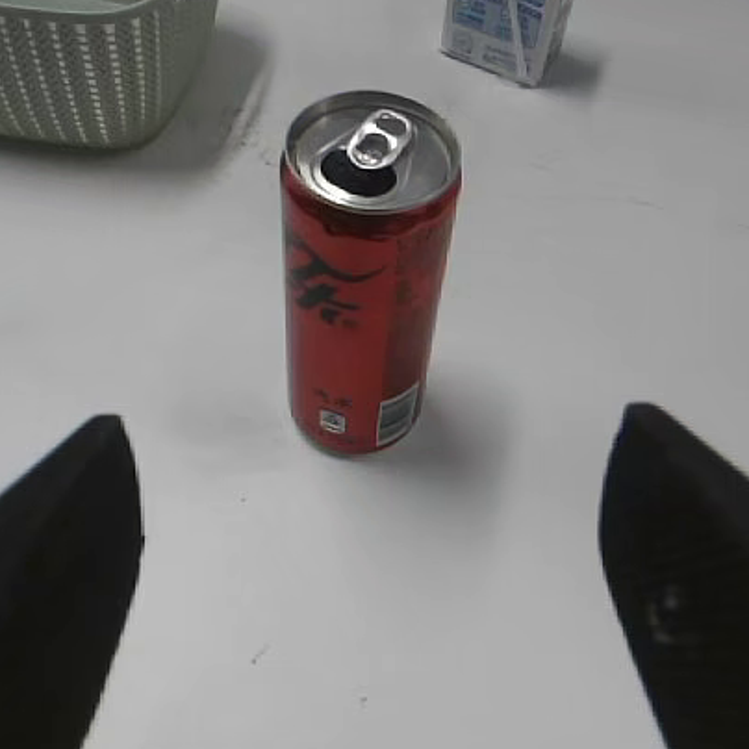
Moving the basket @ (34, 12) which way, left or right, would make it less off-centre in the picture?
right
Is a small rightward camera yaw a good way to centre the basket @ (34, 12)?
no
